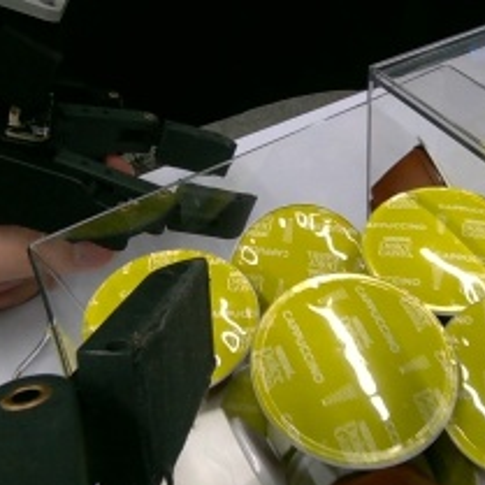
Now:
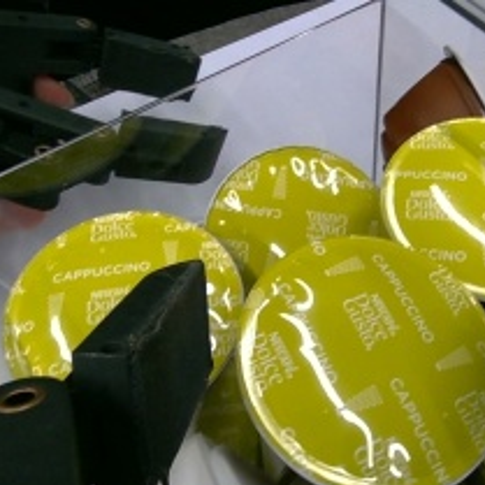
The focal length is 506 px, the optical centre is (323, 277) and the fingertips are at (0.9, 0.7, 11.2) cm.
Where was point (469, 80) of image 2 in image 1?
[432, 160]
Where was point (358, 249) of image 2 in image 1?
[345, 282]
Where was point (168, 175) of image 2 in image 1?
[207, 229]
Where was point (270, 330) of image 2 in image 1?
[275, 344]
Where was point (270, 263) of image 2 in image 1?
[279, 292]
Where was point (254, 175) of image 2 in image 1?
[268, 225]
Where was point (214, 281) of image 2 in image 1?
[235, 300]
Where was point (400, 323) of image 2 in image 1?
[373, 338]
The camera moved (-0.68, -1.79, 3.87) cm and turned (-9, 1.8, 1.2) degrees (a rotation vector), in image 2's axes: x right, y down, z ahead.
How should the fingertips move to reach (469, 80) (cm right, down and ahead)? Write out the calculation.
Match in image 1: (432, 160)
Lens distortion: small
Corrected for the turn = (432, 160) rotated by (9, -1.8, -1.2) degrees = (417, 71)
Shift in x = 417 − 469 = -52 px
Pixels from centre = 417 − 323 = 94 px
Depth = (focal length × move right − pixels from centre × move ahead) ÷ shift = (506 × (-0.68) − 94 × 3.87) ÷ (-52) = (-344.08 − 363.78) ÷ (-52) = -707.86 ÷ (-52) = 13.6 cm
Right of the camera = (x − centre x) × depth ÷ focal length = (469 − 323) × 13.6 ÷ 506 = 3.9 cm
Down from the camera = (y − centre y) × depth ÷ focal length = (80 − 277) × 13.6 ÷ 506 = -5.3 cm
From the fingertips = (right, down, depth) − fingertips = (3.9, -5.3, 13.6) − (0.9, 0.7, 11.2) = (3.0, -6.0, 2.4) cm
Is that point where the fingertips would close? no
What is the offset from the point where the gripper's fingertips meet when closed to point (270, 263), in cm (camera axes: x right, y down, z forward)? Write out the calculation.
Match in image 1: (279, 292)
Lens distortion: small
Corrected for the turn = (279, 292) rotated by (9, -1.8, -1.2) degrees = (262, 213)
Shift in y = 213 − 263 = -50 px
Pixels from centre = 213 − 277 = -64 px
Depth = (focal length × move down − pixels from centre × move ahead) ÷ shift = (506 × (-1.79) − (-64) × 3.87) ÷ (-50) = (-905.74 − (-247.68)) ÷ (-50) = -658.06 ÷ (-50) = 13.2 cm
Right of the camera = (x − centre x) × depth ÷ focal length = (270 − 323) × 13.2 ÷ 506 = -1.4 cm
Down from the camera = (y − centre y) × depth ÷ focal length = (263 − 277) × 13.2 ÷ 506 = -0.4 cm
From the fingertips = (right, down, depth) − fingertips = (-1.4, -0.4, 13.2) − (0.9, 0.7, 11.2) = (-2.3, -1.1, 2.0) cm
Is that point where the fingertips would close? no
